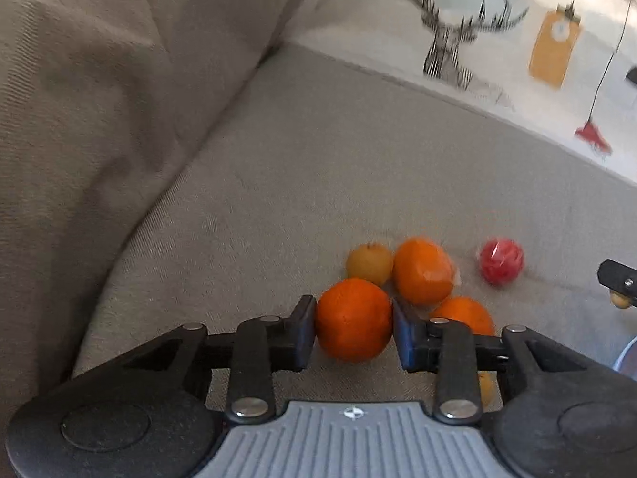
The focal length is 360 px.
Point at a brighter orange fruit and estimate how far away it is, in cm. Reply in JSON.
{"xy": [354, 314], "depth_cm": 13.0}
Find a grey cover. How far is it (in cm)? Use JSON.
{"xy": [128, 19], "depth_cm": 9.9}
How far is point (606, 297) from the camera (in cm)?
25.2
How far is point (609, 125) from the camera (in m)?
0.440
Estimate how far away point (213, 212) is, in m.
0.184
